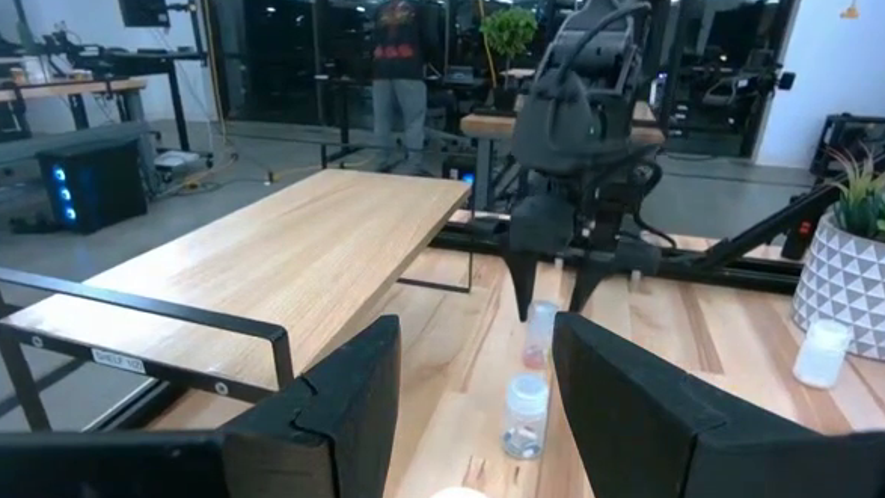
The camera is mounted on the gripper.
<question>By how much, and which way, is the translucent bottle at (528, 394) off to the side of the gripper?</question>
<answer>Roughly 6.2cm right.</answer>
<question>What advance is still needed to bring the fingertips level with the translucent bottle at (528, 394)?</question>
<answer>Roughly 21.1cm ahead of the tips.</answer>
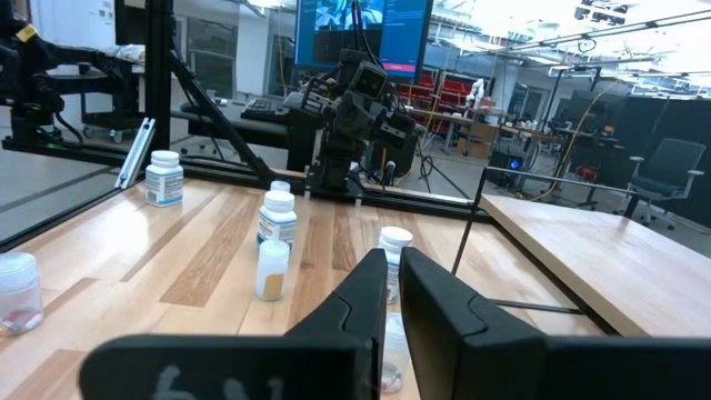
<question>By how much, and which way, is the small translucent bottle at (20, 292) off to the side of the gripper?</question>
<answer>Roughly 26.9cm left.</answer>
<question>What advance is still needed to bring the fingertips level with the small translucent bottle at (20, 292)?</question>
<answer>Roughly 13.4cm ahead of the tips.</answer>
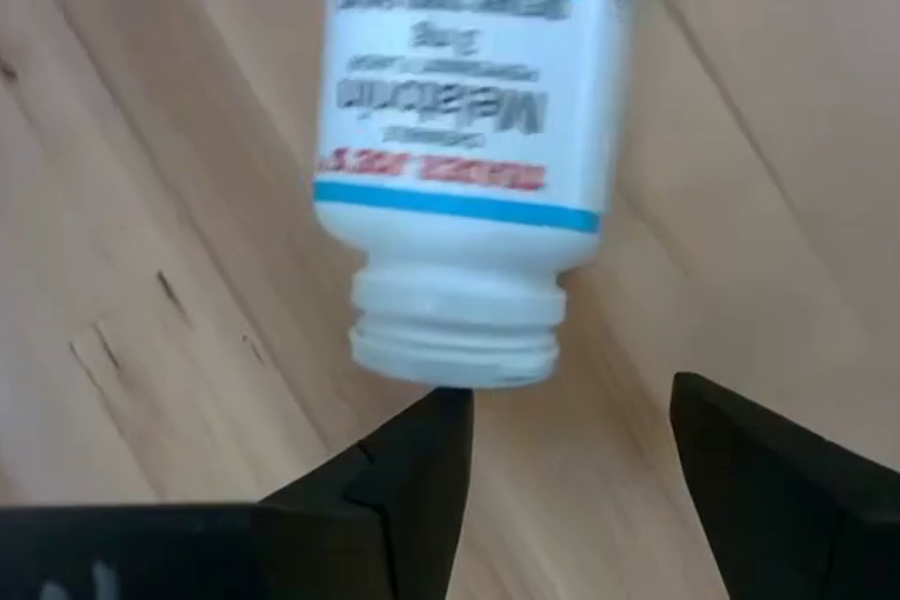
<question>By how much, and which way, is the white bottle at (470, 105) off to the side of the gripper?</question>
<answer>Roughly 1.8cm left.</answer>
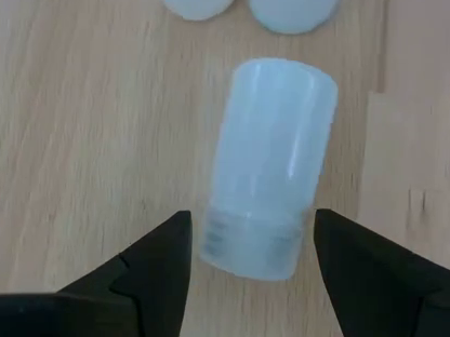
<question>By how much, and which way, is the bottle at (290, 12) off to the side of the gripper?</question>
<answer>Roughly 1.3cm right.</answer>
